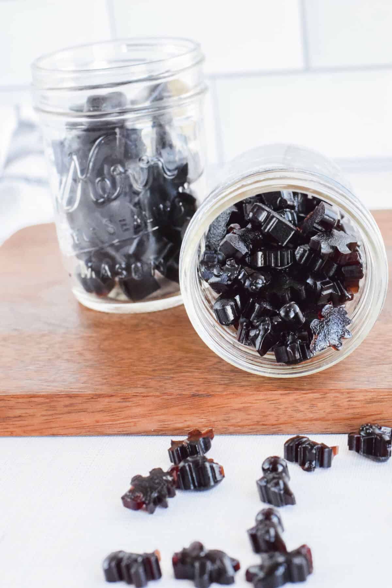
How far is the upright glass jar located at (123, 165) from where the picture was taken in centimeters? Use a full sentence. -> From the lens, the upright glass jar located at (123, 165) is about 49.1 cm away.
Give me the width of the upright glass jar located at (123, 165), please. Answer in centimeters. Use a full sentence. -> A grasp on the upright glass jar located at (123, 165) requires a jaw opening of about 7.2 cm.
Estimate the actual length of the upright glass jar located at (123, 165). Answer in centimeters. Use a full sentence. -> From one end to the other, the upright glass jar located at (123, 165) is roughly 12.7 cm.
